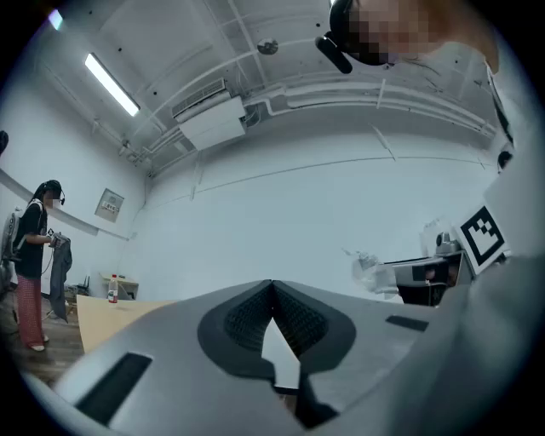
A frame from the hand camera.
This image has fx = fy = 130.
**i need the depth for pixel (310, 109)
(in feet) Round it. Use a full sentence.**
The distance between the lens and pixel (310, 109) is 6 ft.

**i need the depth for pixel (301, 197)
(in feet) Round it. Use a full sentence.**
The distance between the lens and pixel (301, 197) is 4 ft.

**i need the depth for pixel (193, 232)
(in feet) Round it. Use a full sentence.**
The distance between the lens and pixel (193, 232) is 5 ft.

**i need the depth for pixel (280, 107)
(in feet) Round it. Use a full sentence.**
The distance between the lens and pixel (280, 107) is 4 ft.

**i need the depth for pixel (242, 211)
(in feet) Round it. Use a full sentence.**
The distance between the lens and pixel (242, 211) is 4 ft.

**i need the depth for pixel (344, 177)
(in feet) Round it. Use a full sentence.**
The distance between the lens and pixel (344, 177) is 4 ft.

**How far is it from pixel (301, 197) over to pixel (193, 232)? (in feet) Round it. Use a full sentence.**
Pixel (301, 197) and pixel (193, 232) are 4 ft apart.

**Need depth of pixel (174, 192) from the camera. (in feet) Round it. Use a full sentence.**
Pixel (174, 192) appears at a camera distance of 6 ft.

